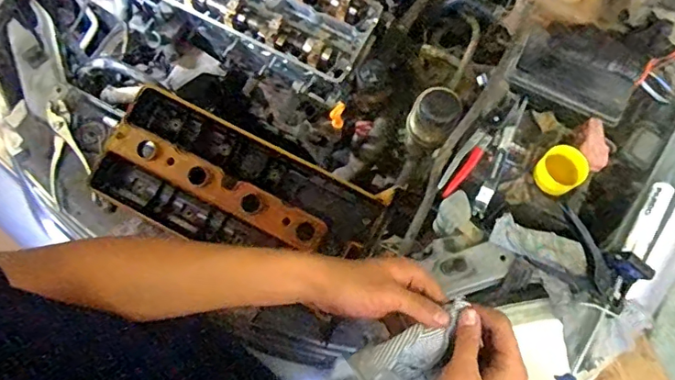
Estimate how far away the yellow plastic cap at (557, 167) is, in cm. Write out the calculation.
Endpoints: (538, 187), (582, 153)
True size ≈ 9.2 cm
Size in pixels = √((582 − 538)² + (187 − 153)²) = 56 px
Focal length ≈ 510 px
Distance from the camera = focal length × true size ÷ size in pixels = 510 × 9.2 ÷ 56 = 83.8 cm
